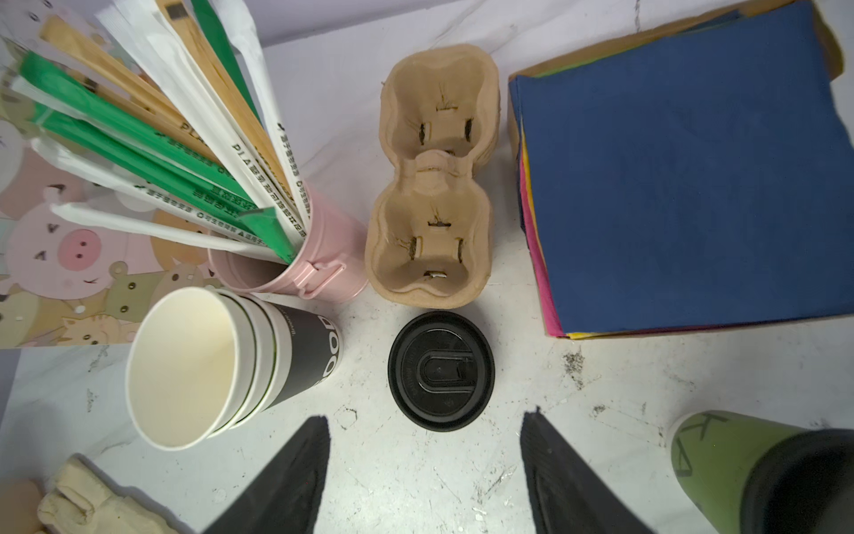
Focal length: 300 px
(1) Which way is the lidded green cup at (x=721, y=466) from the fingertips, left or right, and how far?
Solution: 6.4 in to the right.
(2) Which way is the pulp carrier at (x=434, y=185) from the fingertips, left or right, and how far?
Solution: 0.3 in to the right.
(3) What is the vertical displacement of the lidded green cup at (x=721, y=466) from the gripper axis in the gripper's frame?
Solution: 3.1 in down.
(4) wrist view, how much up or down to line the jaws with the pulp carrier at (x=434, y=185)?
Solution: 1.1 in up.
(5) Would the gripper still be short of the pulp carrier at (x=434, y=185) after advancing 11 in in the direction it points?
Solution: No.
